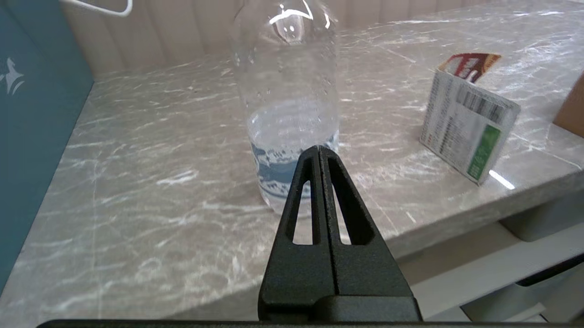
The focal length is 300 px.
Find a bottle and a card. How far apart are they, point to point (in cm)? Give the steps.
Bottle: at (287, 91), depth ≈ 17.5 cm
Card: at (470, 123), depth ≈ 25.3 cm
Gap across the image ≈ 15.3 cm
Depth gap = 25.3 − 17.5 = 7.8 cm
Total distance = √(gap across the image² + depth gap²) = √(15.3² + 7.8²) = 17.2 cm
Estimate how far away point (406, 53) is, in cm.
51.9
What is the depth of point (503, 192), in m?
0.256
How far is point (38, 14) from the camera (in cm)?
37.7
